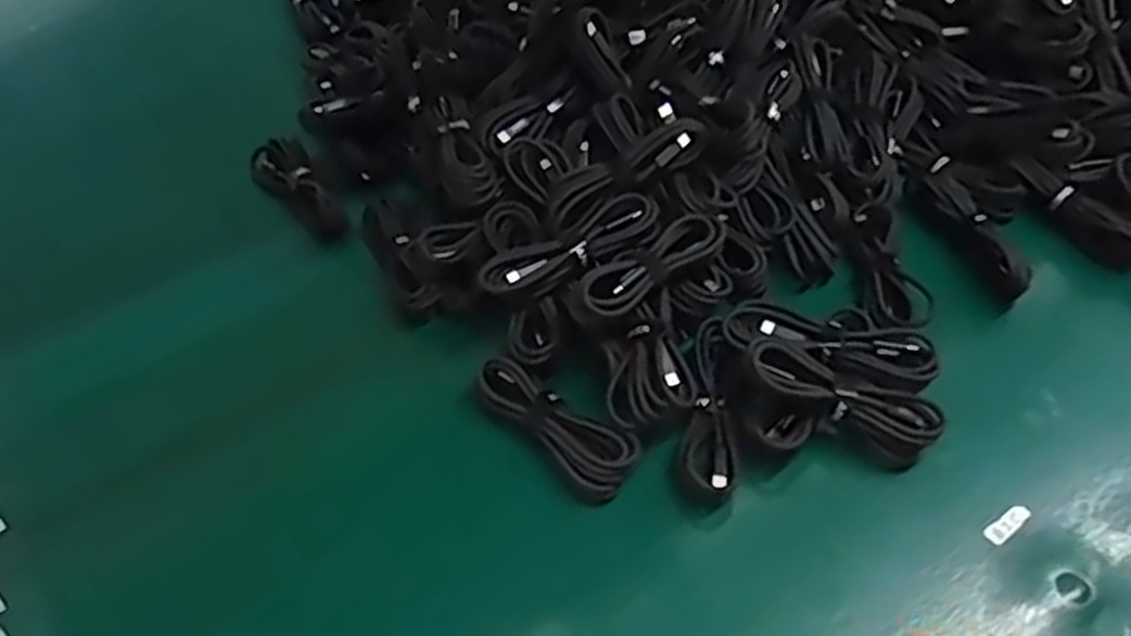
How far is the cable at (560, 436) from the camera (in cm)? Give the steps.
Edges: (476, 382), (627, 477)
Physical size ≈ 9.9 cm
Size in pixels = sqrt((627 - 476)^2 + (477 - 382)^2) = 178 px
Focal length ≈ 840 px
Depth = focal length * physical size / size in pixels = 840 * 9.9 / 178 = 46.7 cm
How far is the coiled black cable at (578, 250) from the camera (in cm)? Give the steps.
Edges: (483, 291), (656, 208)
Physical size ≈ 11.6 cm
Size in pixels = sqrt((656 - 483)^2 + (291 - 208)^2) = 192 px
Depth = focal length * physical size / size in pixels = 840 * 11.6 / 192 = 50.8 cm
